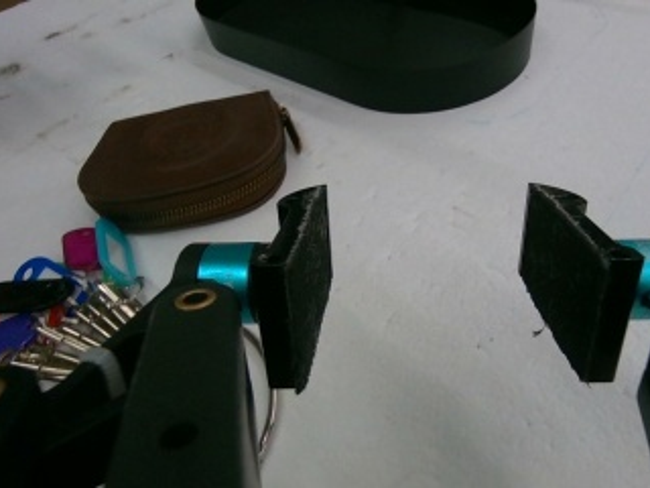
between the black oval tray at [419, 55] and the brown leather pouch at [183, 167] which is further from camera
the black oval tray

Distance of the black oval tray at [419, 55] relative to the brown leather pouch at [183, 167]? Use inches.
7.3 in

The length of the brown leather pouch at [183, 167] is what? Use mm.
117 mm

